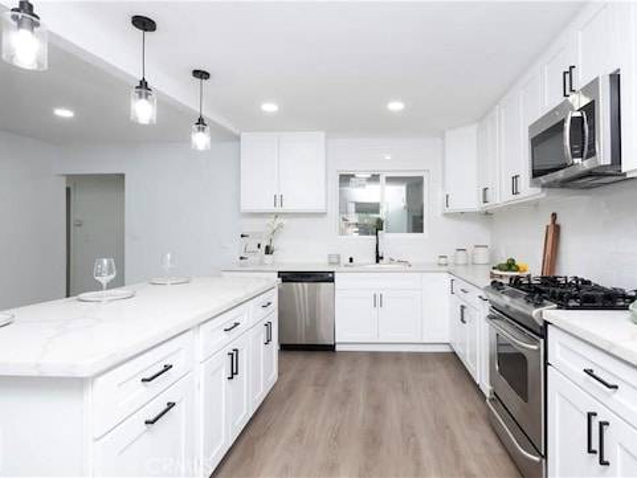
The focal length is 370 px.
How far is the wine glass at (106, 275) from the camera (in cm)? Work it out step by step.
Endpoints: (104, 257), (104, 290)
True span ≈ 16.0 cm
Span in pixels = 290 - 257 = 33 px
Distance from the camera = focal length * true span / span in pixels = 370 * 16.0 / 33 = 179.4 cm
